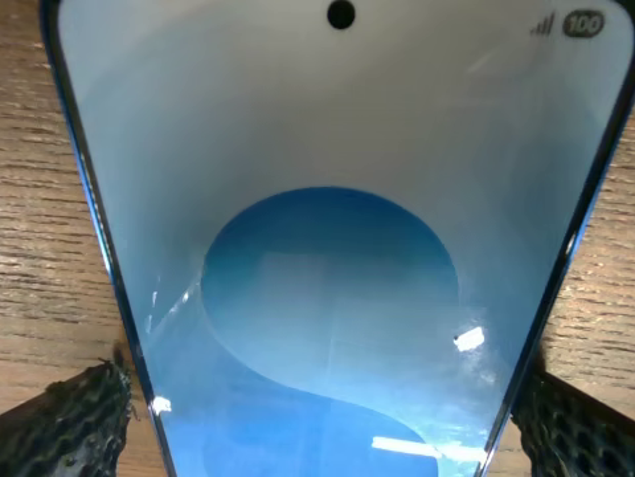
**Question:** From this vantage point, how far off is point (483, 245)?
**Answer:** 68 mm.

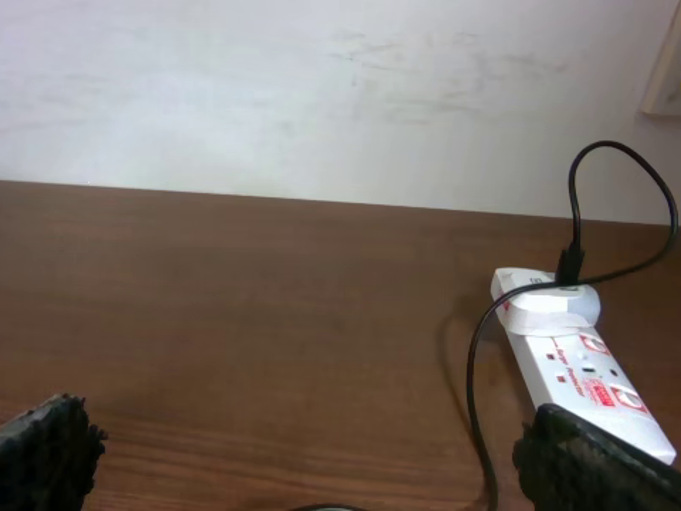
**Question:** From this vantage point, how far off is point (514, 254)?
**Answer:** 532 mm.

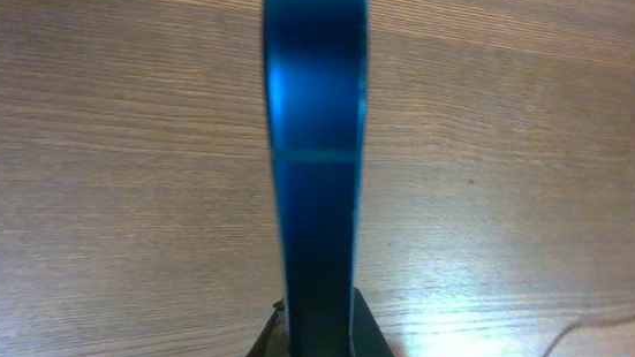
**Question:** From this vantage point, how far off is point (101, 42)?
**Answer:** 252 mm.

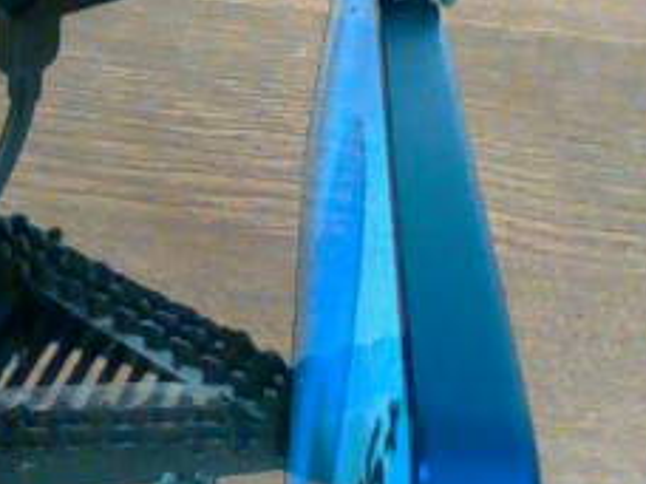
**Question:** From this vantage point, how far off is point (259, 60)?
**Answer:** 400 mm.

